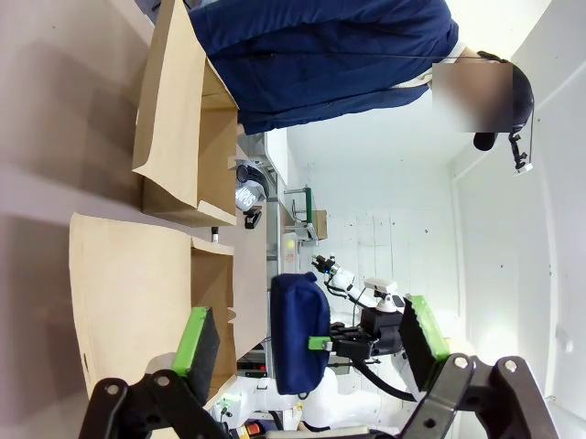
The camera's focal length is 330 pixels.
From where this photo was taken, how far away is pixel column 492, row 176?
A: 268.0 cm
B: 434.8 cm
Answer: A
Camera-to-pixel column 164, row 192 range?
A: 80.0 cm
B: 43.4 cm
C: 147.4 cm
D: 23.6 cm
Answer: B
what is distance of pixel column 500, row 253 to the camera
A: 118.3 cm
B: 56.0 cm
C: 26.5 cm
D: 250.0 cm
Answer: D
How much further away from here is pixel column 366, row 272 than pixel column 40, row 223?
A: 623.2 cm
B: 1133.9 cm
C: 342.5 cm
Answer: C
